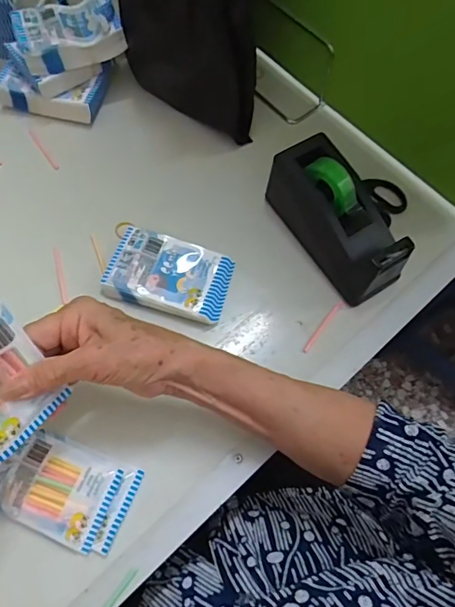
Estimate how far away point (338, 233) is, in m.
0.413
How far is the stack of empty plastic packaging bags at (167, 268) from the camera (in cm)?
44.1
